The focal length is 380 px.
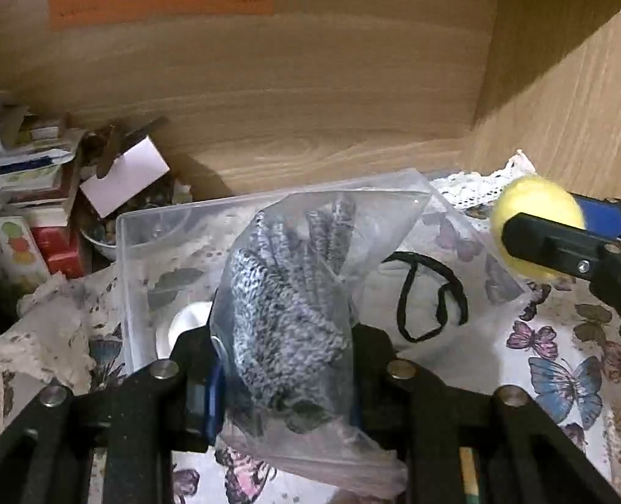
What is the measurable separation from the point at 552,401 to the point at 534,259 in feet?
0.637

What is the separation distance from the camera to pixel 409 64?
0.395 meters

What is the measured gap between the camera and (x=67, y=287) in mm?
226

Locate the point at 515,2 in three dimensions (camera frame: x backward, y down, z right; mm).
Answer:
(-352, -308, 276)

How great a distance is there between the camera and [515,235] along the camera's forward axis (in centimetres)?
13.8

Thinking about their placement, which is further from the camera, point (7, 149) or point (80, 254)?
point (80, 254)

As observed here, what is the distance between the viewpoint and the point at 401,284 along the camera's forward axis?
0.278 meters

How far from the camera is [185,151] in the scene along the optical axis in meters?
0.357

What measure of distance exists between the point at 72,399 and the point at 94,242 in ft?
0.791

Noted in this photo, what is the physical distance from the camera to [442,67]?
0.417m

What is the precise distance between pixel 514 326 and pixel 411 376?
28.2 centimetres

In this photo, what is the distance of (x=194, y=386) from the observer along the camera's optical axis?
77 millimetres

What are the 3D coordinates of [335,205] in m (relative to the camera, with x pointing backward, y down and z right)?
(-0.116, -0.014, 0.008)

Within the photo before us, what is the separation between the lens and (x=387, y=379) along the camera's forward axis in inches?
3.15

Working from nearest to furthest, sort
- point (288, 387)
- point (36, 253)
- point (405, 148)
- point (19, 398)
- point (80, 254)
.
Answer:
point (288, 387), point (19, 398), point (36, 253), point (80, 254), point (405, 148)

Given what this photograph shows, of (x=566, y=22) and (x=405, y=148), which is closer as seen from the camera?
(x=566, y=22)

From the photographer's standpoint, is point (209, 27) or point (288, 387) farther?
point (209, 27)

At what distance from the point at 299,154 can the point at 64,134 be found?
25.5cm

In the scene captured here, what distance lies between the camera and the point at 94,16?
0.755 ft

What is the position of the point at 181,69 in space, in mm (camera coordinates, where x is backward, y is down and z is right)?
(-299, -166, -117)

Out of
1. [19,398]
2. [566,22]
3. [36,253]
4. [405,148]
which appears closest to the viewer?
[19,398]

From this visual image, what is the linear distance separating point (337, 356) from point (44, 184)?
0.222m

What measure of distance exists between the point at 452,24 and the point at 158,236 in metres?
0.411
